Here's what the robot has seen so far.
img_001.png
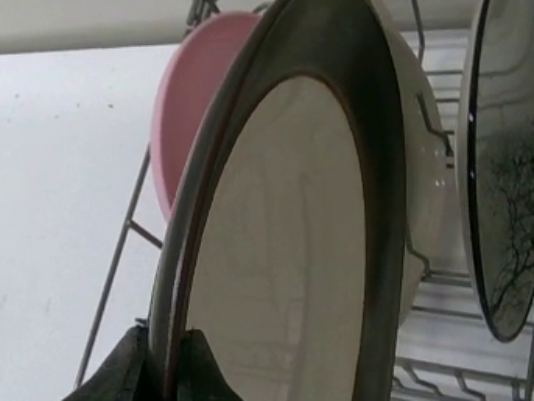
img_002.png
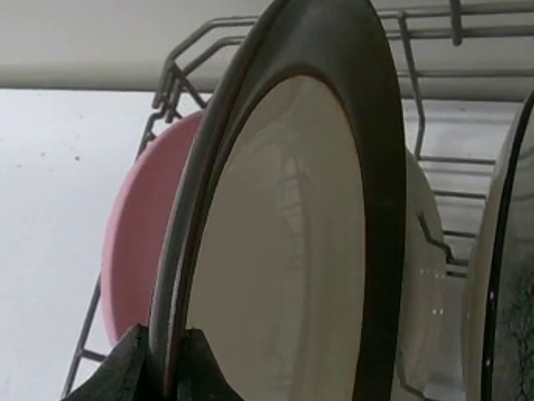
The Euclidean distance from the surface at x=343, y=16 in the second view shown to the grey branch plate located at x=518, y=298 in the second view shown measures 220 millimetres.
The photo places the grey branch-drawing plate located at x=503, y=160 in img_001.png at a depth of 416 millimetres.
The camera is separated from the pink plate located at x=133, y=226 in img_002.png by 310 millimetres.
